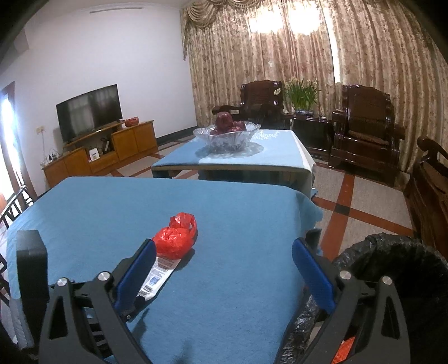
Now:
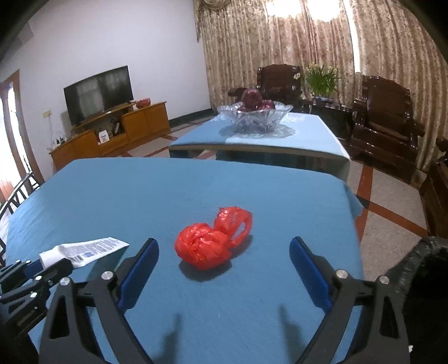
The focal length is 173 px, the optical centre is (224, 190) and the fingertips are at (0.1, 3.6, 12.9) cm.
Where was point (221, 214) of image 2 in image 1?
[176, 218]
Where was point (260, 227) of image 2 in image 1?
[213, 232]
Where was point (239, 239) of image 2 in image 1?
[190, 236]
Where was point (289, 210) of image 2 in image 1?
[240, 219]
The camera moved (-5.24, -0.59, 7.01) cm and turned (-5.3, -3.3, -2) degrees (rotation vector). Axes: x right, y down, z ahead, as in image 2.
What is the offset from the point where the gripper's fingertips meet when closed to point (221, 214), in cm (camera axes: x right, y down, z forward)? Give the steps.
Match in image 1: (176, 218)
Lens distortion: small
Without the rotation = (176, 218) rotated by (5.3, 3.3, 2) degrees = (186, 200)
Disparity in x = 186 - 221 = -35 px
Pixels from centre = 186 - 224 = -38 px
Depth = (focal length * move right - pixels from centre * move ahead) / disparity = (173 * (-5.24) - (-38) * 7.01) / (-35) = (-906.52 - (-266.38)) / (-35) = -640.14 / (-35) = 18.3 cm
Right of the camera = (x - centre x) * depth / focal length = (221 - 224) * 18.3 / 173 = -0.3 cm
Down from the camera = (y - centre y) * depth / focal length = (214 - 190) * 18.3 / 173 = 2.5 cm
From the fingertips = (right, down, depth) - fingertips = (-0.3, 2.5, 18.3) - (0.1, 3.6, 12.9) = (-0.4, -1.1, 5.4) cm
Between the fingers? no
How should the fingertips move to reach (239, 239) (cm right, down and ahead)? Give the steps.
Match in image 1: (190, 236)
Lens distortion: small
Without the rotation = (190, 236) rotated by (5.3, 3.3, 2) degrees = (200, 218)
Disparity in x = 200 - 239 = -39 px
Pixels from centre = 200 - 224 = -24 px
Depth = (focal length * move right - pixels from centre * move ahead) / disparity = (173 * (-5.24) - (-24) * 7.01) / (-39) = (-906.52 - (-168.24)) / (-39) = -738.28 / (-39) = 18.9 cm
Right of the camera ~ 1.7 cm
Down from the camera ~ 5.5 cm
From the fingertips = (right, down, depth) - fingertips = (1.7, 5.5, 18.9) - (0.1, 3.6, 12.9) = (1.6, 1.9, 6.0) cm
Between the fingers? no
